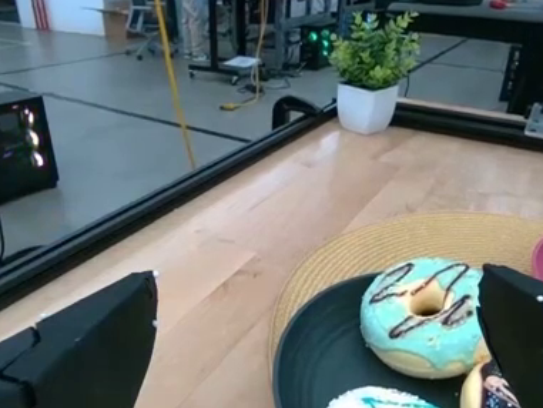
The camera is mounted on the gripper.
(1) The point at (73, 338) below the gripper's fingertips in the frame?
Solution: Yes.
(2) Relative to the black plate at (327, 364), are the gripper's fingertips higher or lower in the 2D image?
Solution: In the 2D image, the gripper's fingertips appear higher than the black plate at (327, 364).
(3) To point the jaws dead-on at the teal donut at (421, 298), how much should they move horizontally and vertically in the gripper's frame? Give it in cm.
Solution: Move the gripper 8.1cm to the right and 9.8cm down.
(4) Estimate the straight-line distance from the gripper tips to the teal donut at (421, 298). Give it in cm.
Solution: 19.5cm, roughly.
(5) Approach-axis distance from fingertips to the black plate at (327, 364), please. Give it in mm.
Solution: Something like 127mm.
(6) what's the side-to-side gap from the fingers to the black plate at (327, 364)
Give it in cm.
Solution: My estimate is 2.2cm to the right.
